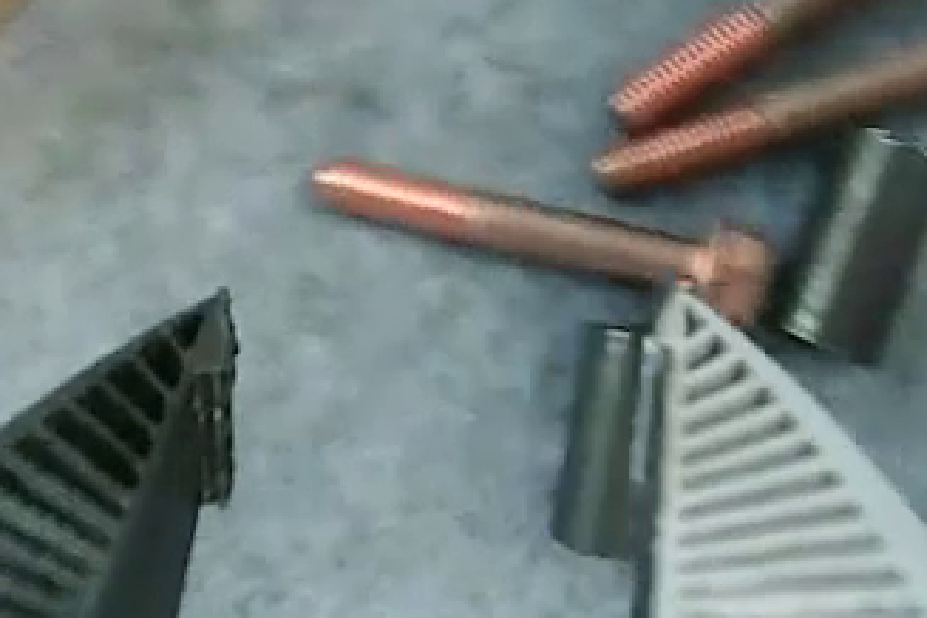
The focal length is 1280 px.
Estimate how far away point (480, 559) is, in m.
0.213
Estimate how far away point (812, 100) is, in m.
0.208
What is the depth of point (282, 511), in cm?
22.1
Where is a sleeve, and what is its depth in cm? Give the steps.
Location: (605, 437)
Edge pixels: (589, 555), (607, 326)
Size in pixels = √((607 - 589)² + (555 - 326)²) = 230 px
Actual size ≈ 3.6 cm
Depth = focal length × actual size / size in pixels = 1280 × 3.6 / 230 = 20.0 cm
